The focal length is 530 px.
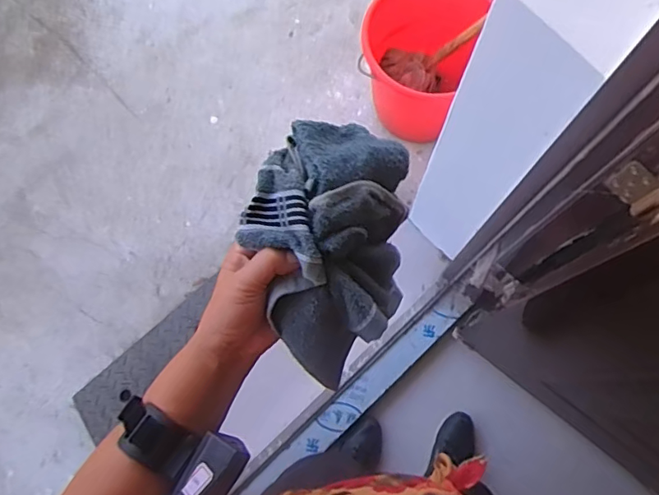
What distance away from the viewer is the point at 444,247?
4.620ft

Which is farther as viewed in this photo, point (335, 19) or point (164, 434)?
point (335, 19)

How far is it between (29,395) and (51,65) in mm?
969

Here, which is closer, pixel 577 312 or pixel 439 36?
pixel 577 312

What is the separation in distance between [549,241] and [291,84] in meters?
1.106

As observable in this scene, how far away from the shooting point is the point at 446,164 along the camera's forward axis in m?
1.044

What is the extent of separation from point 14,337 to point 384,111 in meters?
1.185

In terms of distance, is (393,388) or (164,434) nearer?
(164,434)

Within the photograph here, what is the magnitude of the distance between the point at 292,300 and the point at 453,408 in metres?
1.038

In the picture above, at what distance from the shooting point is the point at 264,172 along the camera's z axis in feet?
1.336

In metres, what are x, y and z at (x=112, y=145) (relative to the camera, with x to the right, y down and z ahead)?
(-0.649, -0.306, 1.597)

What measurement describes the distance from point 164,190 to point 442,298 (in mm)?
857

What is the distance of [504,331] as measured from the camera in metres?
1.336

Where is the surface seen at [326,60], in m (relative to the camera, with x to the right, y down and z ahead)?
(-0.009, -0.595, 1.699)

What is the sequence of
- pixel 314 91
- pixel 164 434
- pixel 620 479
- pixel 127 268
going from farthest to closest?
pixel 314 91 > pixel 127 268 > pixel 620 479 > pixel 164 434

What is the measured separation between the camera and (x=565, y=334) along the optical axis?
1.297 meters

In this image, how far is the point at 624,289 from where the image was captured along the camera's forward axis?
1.233m

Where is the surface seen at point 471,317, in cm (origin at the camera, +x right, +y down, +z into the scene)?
(35.5, 17.6, 133.9)

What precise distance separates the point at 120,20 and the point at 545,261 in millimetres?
1526

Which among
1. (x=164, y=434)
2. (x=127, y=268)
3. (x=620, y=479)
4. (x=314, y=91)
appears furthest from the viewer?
(x=314, y=91)

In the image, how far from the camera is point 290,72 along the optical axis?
1.689 metres

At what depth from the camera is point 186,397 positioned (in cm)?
40.7

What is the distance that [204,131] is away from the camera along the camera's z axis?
1629 mm
